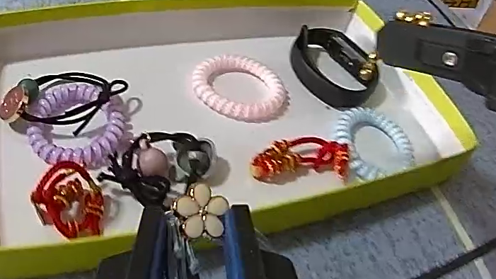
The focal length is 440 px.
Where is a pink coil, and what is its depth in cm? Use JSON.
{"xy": [264, 110], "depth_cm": 24.0}
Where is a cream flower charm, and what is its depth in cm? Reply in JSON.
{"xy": [201, 212], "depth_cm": 11.7}
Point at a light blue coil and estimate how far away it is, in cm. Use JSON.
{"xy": [350, 120], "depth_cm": 24.3}
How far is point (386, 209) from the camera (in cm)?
21.0
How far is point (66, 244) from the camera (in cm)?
14.4
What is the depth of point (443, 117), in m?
0.237
